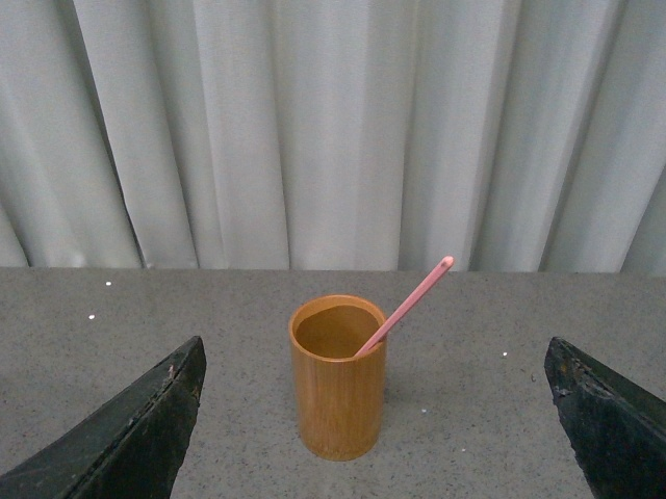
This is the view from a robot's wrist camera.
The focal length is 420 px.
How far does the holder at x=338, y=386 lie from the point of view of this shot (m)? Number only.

0.325

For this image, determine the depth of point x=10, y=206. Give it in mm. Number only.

624

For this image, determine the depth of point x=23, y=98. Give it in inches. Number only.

20.3

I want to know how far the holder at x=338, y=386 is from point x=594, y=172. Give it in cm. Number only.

52.4

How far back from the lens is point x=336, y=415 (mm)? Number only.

343

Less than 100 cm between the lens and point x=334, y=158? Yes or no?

Yes

